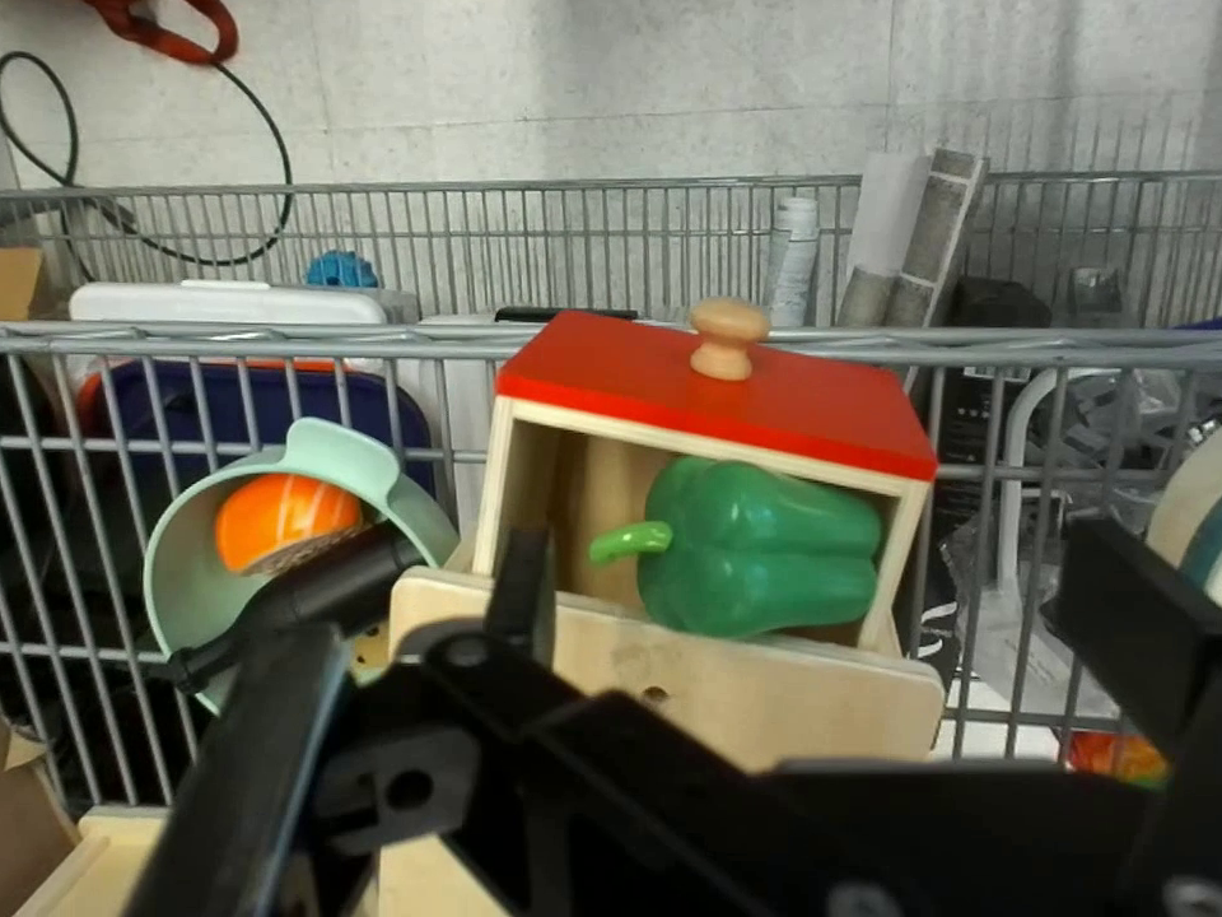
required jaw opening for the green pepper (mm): 41
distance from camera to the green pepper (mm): 214
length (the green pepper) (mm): 66
